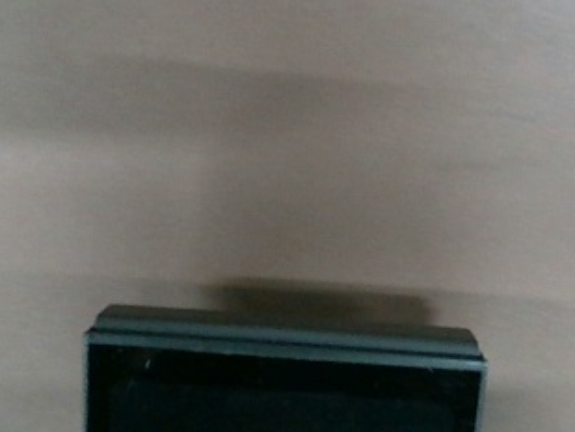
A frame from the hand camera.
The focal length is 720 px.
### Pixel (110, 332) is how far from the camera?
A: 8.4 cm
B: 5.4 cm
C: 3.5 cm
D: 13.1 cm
D

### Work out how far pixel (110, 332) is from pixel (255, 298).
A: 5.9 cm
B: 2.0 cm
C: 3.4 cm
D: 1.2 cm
C

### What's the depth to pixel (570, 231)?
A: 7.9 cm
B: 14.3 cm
B

